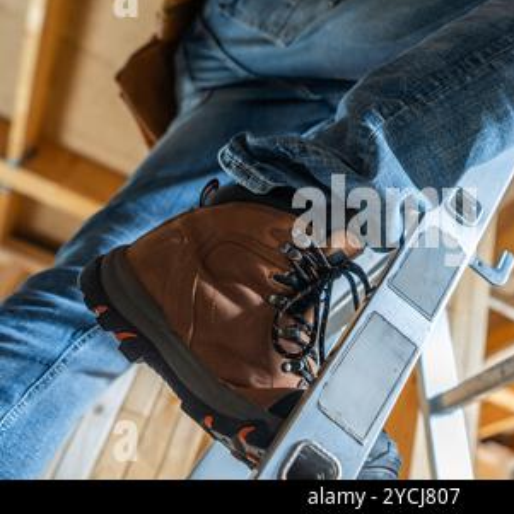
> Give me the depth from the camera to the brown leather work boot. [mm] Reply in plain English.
It's about 921 millimeters away.
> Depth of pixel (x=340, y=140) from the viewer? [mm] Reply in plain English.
Pixel (x=340, y=140) sits about 934 millimeters away.
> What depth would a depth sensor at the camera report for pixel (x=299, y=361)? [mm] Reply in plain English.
About 924 millimeters from the camera.
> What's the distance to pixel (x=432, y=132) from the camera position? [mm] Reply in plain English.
I'd say 961 millimeters.
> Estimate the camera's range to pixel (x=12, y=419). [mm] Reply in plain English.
It's roughly 1096 millimeters from the lens.
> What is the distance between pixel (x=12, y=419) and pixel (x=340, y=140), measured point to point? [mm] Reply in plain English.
448 millimeters
